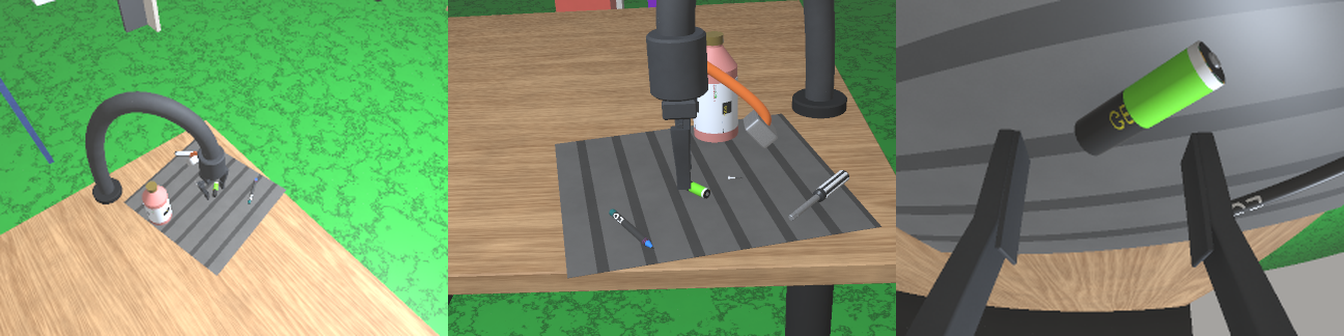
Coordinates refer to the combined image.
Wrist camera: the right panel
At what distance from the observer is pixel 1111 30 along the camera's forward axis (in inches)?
3.38

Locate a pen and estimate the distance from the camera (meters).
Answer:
[1300, 183], 0.169 meters

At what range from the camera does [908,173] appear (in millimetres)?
153

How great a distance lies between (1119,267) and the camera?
32.6 centimetres

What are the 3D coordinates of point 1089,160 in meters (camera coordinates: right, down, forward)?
(-0.013, -0.003, 0.144)

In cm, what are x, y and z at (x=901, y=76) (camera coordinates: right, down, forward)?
(-7.4, -2.8, 9.5)

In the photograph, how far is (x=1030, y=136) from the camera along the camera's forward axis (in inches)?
5.00

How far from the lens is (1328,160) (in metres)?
0.163

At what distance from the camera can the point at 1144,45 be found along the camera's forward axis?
0.091 m

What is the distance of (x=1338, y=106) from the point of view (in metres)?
0.122

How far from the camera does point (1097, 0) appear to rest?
0.077 m

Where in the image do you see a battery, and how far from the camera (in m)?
(1150,99), 0.093 m
